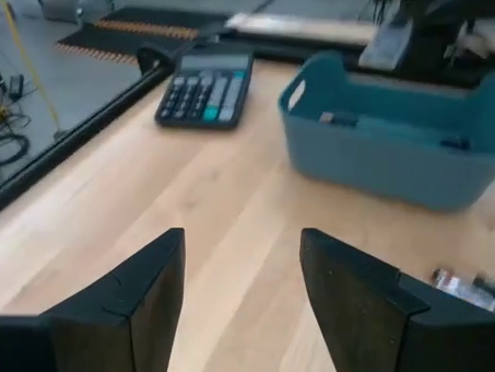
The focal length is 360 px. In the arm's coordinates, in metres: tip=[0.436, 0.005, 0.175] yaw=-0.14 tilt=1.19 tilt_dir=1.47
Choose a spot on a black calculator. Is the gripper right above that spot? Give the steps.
Black calculator: at (202, 104)
Spot straight below the gripper: below the image
Offset right in the image ≈ -0.044 m
Offset up in the image ≈ 0.356 m
Image right, in the arm's axes = (cos(yaw), sin(yaw)) = (cos(-0.14), sin(-0.14)) = (0.990, -0.140)
Image up, in the arm's axes = (-sin(yaw), cos(yaw)) = (0.140, 0.990)
Move = offset right × image right + offset up × image up = -0.044 × (0.990, -0.140) + 0.356 × (0.140, 0.990) = (0.006, 0.359) m
Target = tip + move = (0.436, 0.005) + (0.006, 0.359) = (0.442, 0.364) m
Length of the move = √(0.006² + 0.359²) = 0.359 m
Lined up (within 0.02 m)? 0.359 ≥ 0.02, so no
